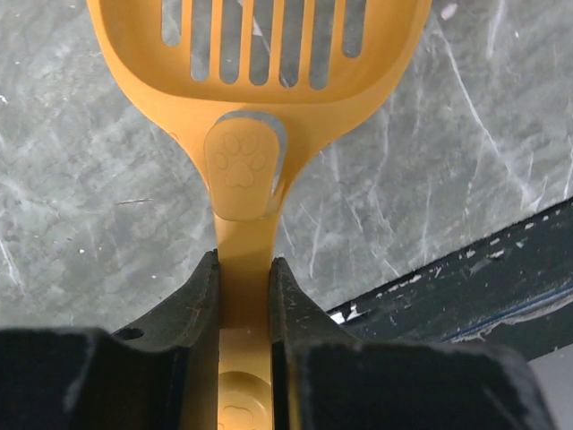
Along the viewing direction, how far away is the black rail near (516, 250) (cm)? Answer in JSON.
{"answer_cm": 25.4}
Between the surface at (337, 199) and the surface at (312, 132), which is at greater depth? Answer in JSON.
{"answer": "surface at (337, 199)"}
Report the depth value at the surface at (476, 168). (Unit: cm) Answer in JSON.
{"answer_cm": 22.7}
